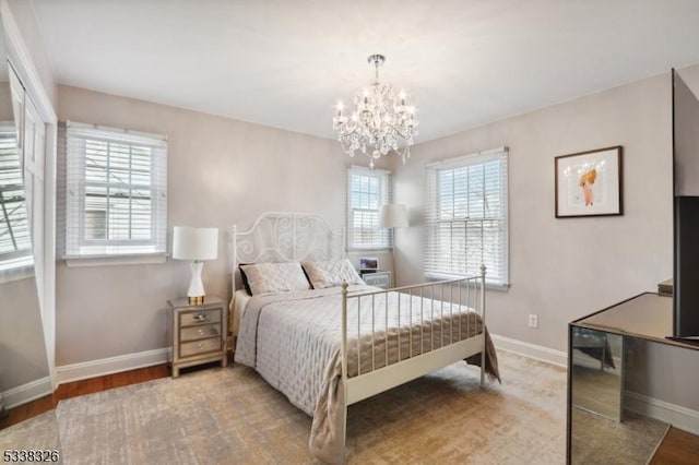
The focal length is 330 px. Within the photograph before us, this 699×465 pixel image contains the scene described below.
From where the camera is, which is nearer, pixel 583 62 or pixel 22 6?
pixel 22 6

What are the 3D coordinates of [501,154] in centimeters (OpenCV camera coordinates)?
(166, -85, 364)

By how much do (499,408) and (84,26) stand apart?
3.74 m

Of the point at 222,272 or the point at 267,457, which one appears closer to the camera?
the point at 267,457

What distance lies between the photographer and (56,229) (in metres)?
2.78

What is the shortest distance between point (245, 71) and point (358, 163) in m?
2.31

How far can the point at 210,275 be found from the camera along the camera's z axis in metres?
3.50

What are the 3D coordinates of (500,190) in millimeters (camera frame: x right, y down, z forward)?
(1659, -461, 3668)

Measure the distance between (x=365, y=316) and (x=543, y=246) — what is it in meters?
2.03

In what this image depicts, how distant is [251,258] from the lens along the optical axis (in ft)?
12.3

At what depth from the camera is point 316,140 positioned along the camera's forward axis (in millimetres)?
4316

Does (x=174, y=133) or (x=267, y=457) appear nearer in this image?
(x=267, y=457)

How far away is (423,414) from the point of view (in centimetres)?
233

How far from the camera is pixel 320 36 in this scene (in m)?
2.14

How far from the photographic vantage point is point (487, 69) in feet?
8.42

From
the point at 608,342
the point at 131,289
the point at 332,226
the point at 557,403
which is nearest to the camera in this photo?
the point at 608,342

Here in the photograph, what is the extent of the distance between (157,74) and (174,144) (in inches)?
30.7

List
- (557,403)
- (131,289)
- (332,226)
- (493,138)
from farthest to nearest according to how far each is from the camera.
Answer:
(332,226) > (493,138) > (131,289) > (557,403)

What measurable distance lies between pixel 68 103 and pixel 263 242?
6.95ft

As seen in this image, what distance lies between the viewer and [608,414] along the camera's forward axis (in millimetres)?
1122

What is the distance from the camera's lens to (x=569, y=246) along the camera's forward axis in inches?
124

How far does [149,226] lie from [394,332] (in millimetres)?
2548

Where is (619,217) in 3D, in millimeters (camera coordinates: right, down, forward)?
(2300, -125, 2846)
